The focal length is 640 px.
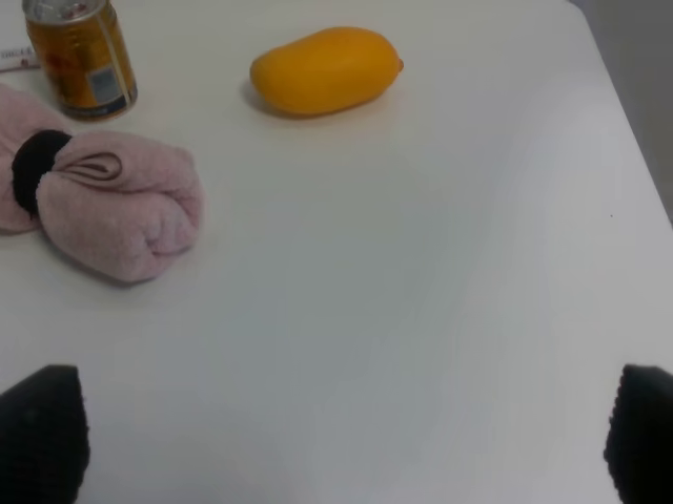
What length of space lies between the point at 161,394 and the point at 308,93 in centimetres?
26.4

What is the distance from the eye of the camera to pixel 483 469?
0.371 metres

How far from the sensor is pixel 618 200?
1.654 ft

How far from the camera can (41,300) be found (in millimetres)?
432

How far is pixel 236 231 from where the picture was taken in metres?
0.473

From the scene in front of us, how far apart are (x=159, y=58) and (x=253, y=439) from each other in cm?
38.0

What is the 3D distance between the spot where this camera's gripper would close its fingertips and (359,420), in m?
0.275

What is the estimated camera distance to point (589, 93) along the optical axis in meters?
0.584

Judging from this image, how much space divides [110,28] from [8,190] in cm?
15.0

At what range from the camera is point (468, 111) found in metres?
0.565

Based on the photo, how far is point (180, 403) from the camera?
0.390m

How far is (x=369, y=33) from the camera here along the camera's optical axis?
21.31 inches

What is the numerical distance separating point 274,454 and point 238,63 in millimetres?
372

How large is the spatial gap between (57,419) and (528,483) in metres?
0.321

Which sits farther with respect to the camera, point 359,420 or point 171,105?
point 171,105

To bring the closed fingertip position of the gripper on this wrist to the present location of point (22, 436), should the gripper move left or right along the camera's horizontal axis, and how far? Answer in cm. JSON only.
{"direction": "left", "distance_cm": 4.9}

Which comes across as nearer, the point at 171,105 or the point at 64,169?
the point at 64,169

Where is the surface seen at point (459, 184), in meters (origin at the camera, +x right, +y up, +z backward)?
(0.096, 0.055, -0.510)

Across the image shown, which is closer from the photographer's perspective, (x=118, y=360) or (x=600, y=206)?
(x=118, y=360)

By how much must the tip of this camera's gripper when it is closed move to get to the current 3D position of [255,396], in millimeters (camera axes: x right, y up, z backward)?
(-54, -58, -273)

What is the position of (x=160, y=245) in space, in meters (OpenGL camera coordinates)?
(-0.118, 0.005, -0.425)

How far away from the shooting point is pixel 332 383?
40.0 centimetres

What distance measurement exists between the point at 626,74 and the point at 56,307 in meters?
0.620

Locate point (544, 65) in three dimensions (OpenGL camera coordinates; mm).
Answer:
(193, 177, -609)

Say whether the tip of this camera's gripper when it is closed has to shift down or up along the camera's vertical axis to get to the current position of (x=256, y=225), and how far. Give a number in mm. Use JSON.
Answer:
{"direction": "up", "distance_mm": 50}
